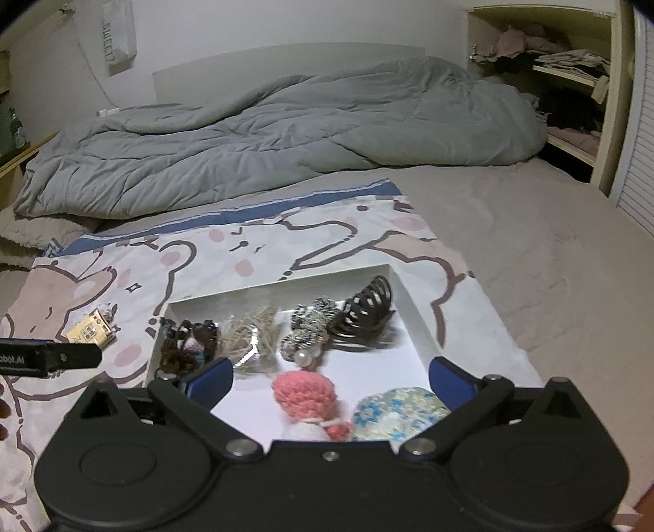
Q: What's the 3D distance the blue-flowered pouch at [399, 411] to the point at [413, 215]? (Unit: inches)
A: 16.4 inches
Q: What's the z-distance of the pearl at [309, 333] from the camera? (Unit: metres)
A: 0.344 metres
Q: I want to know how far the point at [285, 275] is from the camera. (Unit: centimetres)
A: 48.3 centimetres
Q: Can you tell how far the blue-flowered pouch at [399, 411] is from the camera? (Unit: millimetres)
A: 258 millimetres
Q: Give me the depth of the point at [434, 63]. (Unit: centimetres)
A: 91.1 centimetres
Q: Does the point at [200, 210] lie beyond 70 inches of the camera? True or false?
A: false
